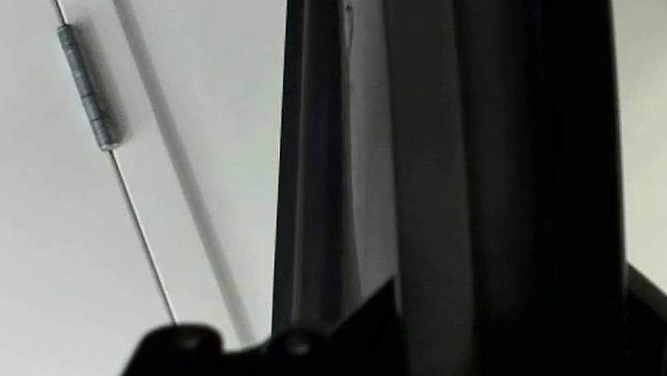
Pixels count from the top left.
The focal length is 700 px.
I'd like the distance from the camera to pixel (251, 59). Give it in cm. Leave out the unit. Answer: 71.2
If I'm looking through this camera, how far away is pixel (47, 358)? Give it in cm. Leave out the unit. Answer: 65.1
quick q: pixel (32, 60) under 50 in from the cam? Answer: yes
